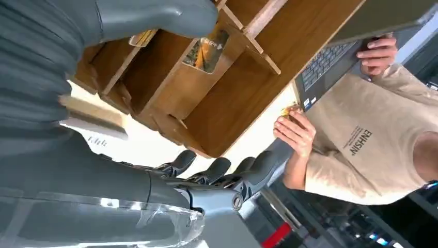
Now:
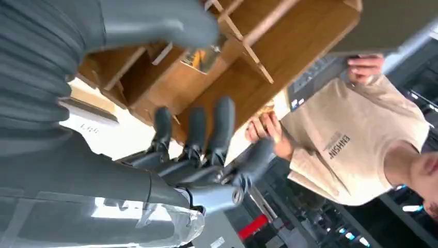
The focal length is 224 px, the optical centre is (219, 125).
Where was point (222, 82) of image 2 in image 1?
[227, 81]
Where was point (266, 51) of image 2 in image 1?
[270, 42]
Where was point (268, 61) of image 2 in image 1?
[273, 53]
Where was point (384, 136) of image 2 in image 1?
[410, 128]
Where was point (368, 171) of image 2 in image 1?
[395, 167]
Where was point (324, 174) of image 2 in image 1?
[345, 174]
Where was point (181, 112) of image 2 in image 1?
[187, 116]
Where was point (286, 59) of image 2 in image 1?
[293, 48]
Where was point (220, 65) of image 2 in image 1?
[224, 62]
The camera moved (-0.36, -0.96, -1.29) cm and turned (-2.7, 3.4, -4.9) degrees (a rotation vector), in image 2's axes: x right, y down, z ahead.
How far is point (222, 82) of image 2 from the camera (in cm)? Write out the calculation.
In image 1: (227, 81)
Lens distortion: small
Without the rotation = (227, 81) rotated by (2.7, -3.4, 4.9) degrees = (218, 70)
Disparity in y = 70 - 82 = -12 px
Pixels from centre = 70 - 125 = -55 px
Depth = (focal length · move down - pixels from centre · move ahead) / disparity = (224 · (-0.96) - (-55) · (-1.29)) / (-12) = (-215.04 - 70.95) / (-12) = -285.99 / (-12) = 23.8 cm
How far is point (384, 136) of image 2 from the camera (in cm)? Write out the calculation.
In image 1: (410, 128)
Lens distortion: small
Without the rotation = (410, 128) rotated by (2.7, -3.4, 4.9) degrees = (387, 133)
Disparity in x = 387 - 384 = 3 px, too small to triangulate
Depth ≈ 69.3 cm
